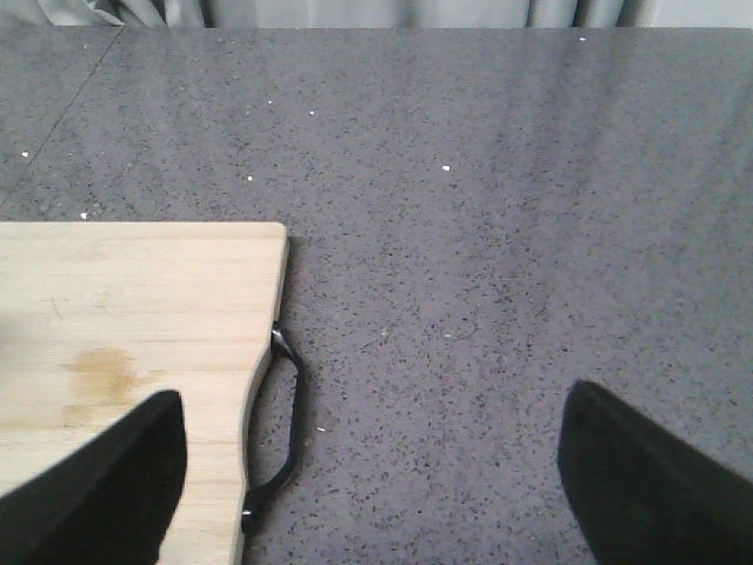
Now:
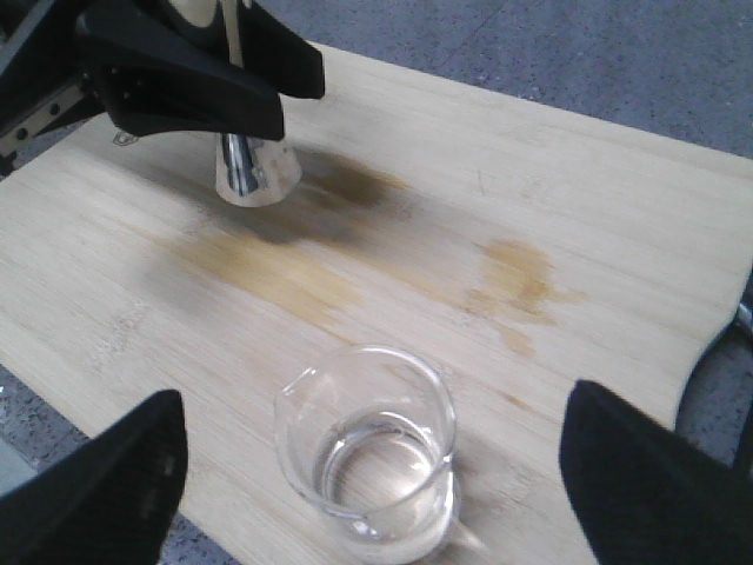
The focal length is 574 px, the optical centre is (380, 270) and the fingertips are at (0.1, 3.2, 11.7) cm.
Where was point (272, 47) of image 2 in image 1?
out of view
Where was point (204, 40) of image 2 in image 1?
out of view
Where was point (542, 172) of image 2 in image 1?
[110, 281]
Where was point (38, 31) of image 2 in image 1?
out of view
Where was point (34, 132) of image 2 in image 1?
out of view
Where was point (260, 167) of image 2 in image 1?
out of view
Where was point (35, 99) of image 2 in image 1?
out of view
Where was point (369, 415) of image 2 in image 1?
out of view
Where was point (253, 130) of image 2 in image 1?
out of view
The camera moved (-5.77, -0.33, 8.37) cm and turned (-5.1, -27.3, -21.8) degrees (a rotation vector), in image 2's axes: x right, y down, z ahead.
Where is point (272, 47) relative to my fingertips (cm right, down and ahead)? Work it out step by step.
Same point in image 1: out of view, so can't triangulate
Estimated depth: about 22.6 cm
Right of the camera = (x - centre x) * depth / focal length = (272 - 380) * 22.6 / 574 = -4.3 cm
Down from the camera = (y - centre y) * depth / focal length = (47 - 270) * 22.6 / 574 = -8.8 cm
From the fingertips = (right, down, depth) - fingertips = (-4.3, -8.8, 22.6) - (0.1, 3.2, 11.7) = (-4.4, -12.0, 10.9) cm
Is that point where the fingertips would close? no
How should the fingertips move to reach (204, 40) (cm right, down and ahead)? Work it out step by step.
Same point in image 1: out of view, so can't triangulate
Estimated depth: about 20.7 cm
Right of the camera = (x - centre x) * depth / focal length = (204 - 380) * 20.7 / 574 = -6.3 cm
Down from the camera = (y - centre y) * depth / focal length = (40 - 270) * 20.7 / 574 = -8.3 cm
From the fingertips = (right, down, depth) - fingertips = (-6.3, -8.3, 20.7) - (0.1, 3.2, 11.7) = (-6.4, -11.5, 9.0) cm
Is that point where the fingertips would close? no
